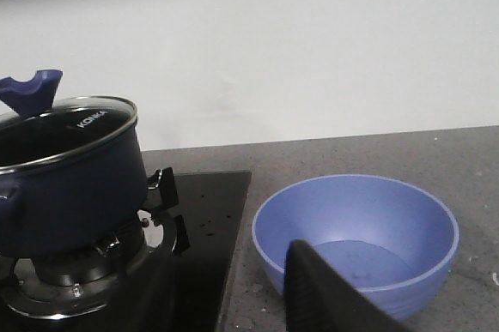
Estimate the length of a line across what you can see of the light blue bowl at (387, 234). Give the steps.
Actual span ≈ 14.5 cm
Opposite edges: (255, 216), (451, 262)
Span in the image = √((451 - 255)² + (262 - 216)²) = 201 px
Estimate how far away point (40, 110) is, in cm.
38.5
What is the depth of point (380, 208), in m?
0.380
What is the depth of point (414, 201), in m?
0.359
